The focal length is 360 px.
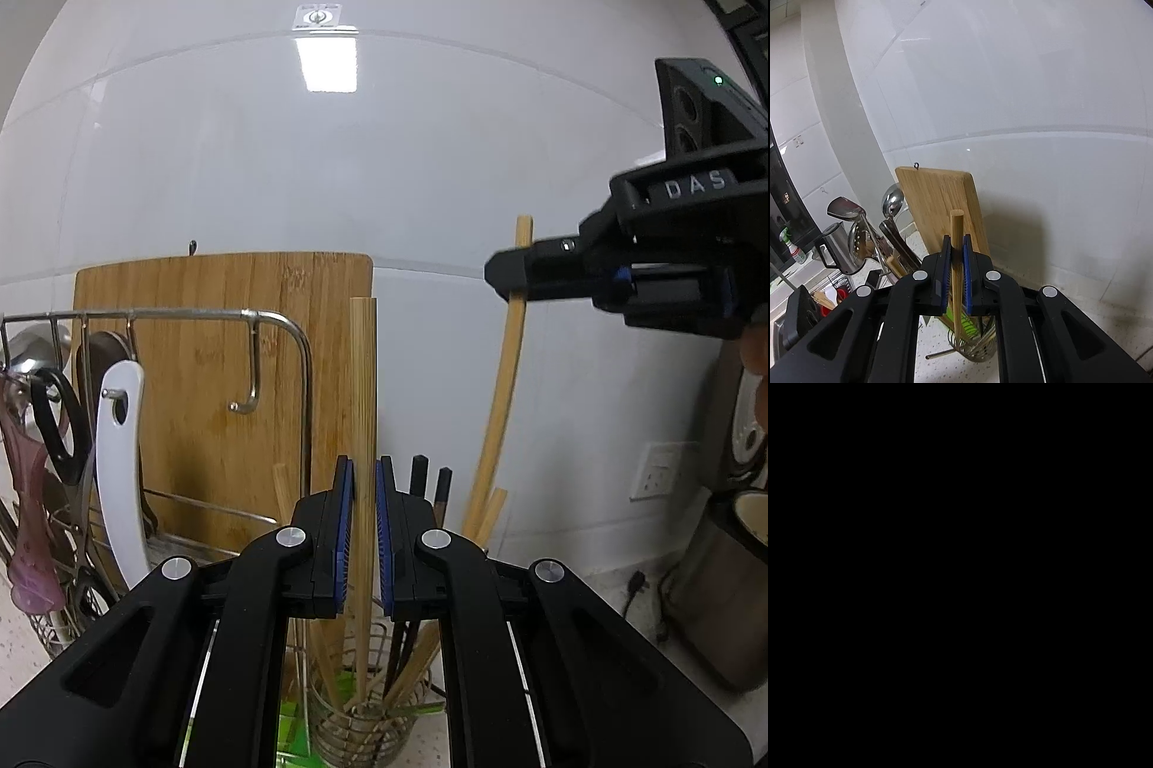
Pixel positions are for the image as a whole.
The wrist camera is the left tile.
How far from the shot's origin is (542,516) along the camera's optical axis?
41.6 centimetres

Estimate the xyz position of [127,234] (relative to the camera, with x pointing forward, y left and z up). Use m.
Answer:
(0.310, 0.286, 0.170)

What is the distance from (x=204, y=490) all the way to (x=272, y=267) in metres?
0.16

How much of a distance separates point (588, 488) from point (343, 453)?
368 millimetres

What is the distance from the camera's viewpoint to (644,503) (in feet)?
1.42

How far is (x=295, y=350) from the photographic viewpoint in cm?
21.2

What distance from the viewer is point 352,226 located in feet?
1.09

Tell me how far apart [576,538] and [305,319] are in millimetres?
463

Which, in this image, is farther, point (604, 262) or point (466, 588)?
point (604, 262)

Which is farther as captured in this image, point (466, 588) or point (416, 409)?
point (416, 409)

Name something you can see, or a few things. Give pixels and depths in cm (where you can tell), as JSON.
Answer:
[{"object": "rack", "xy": [160, 313]}, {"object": "wire holder", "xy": [366, 727]}, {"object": "cutting board", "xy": [223, 377], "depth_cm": 21.4}]

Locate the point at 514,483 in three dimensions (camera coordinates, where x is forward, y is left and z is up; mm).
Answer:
(402, -156, -118)

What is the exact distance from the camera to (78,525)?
120 millimetres

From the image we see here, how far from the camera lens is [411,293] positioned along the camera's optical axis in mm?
350

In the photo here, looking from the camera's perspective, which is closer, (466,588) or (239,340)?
(466,588)

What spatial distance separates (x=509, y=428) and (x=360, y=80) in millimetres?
423

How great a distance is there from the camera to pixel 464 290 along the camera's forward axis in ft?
1.16

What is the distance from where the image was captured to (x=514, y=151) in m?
0.33
